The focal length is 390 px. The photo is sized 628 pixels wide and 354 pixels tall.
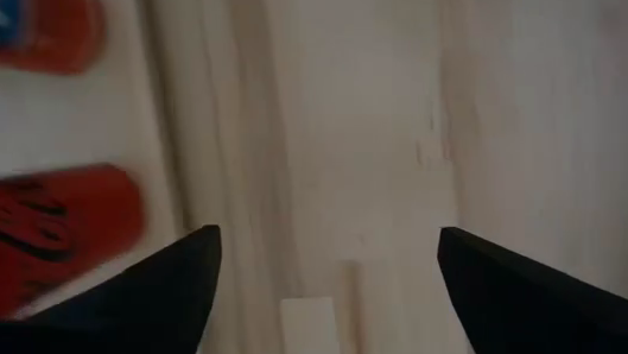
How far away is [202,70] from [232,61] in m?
0.024

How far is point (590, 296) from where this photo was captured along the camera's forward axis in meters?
0.068

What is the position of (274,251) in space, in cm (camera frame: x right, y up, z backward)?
(-3.0, -5.6, -28.8)

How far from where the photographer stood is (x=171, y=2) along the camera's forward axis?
27.4 centimetres

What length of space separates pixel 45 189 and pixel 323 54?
0.185 metres

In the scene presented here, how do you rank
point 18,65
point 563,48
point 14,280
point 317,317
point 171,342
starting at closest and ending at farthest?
point 171,342 → point 14,280 → point 18,65 → point 563,48 → point 317,317

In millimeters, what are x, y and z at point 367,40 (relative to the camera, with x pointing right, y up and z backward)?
(36, 91, -260)

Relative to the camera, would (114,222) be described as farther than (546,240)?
No

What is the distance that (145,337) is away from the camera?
0.064 m

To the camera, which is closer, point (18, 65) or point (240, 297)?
point (18, 65)

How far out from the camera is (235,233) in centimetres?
29.0

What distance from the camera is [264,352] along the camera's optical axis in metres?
0.300

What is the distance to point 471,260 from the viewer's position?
0.299 ft

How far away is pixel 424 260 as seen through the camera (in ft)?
0.899

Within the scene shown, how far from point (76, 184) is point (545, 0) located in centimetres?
29.8

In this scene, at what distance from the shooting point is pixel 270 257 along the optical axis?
11.37 inches

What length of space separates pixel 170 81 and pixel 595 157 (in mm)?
294

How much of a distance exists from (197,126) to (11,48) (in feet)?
0.398

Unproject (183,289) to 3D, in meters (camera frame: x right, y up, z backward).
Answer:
(-0.027, -0.023, -0.078)

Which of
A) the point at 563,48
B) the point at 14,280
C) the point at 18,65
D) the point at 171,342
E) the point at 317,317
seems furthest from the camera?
the point at 317,317

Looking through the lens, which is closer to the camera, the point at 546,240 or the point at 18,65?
the point at 18,65

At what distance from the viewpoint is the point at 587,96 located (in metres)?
0.247

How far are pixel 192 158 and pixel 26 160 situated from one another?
111mm
